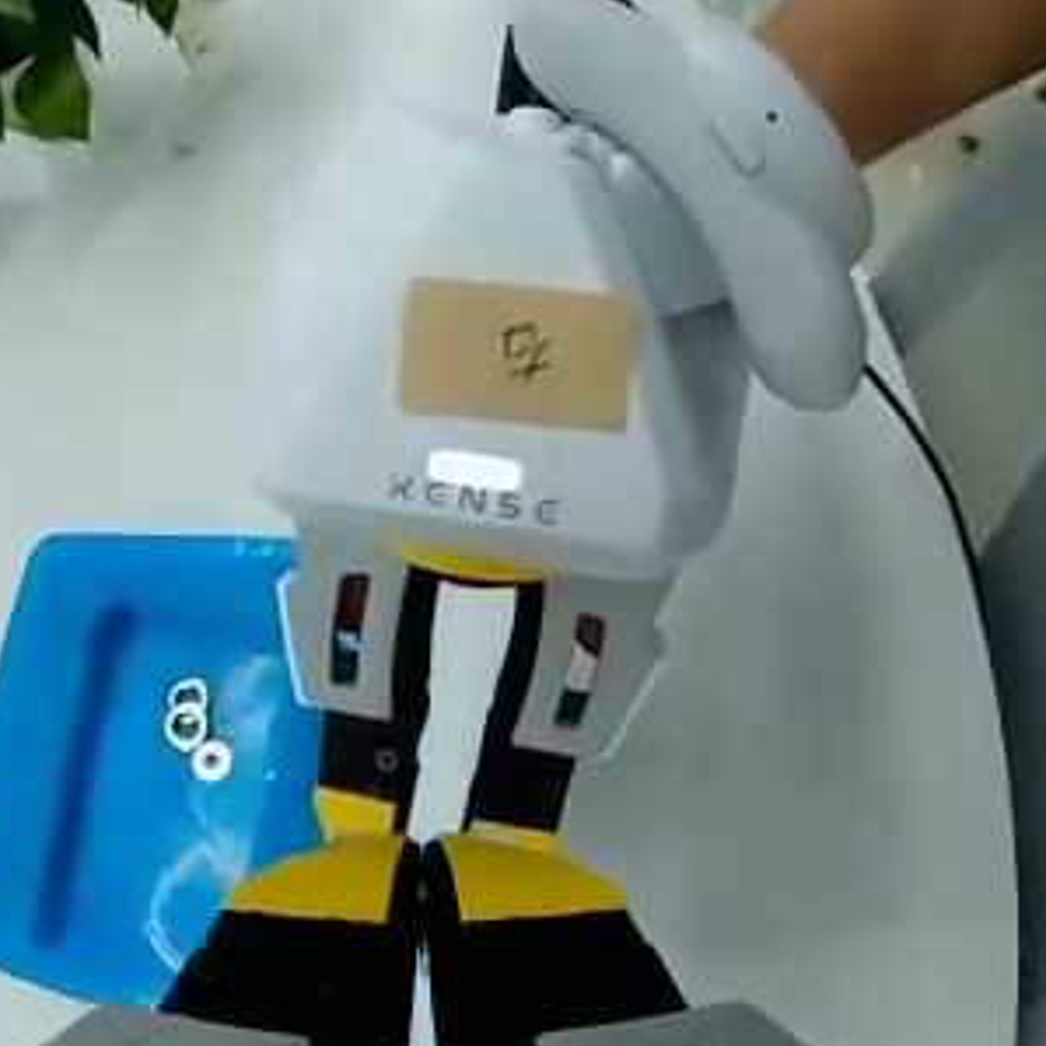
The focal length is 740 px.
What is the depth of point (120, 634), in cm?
29.8
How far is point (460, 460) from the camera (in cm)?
8.2
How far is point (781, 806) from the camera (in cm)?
22.9
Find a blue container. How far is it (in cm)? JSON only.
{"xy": [96, 858], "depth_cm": 24.4}
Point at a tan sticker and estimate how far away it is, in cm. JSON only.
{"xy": [491, 351], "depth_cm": 8.1}
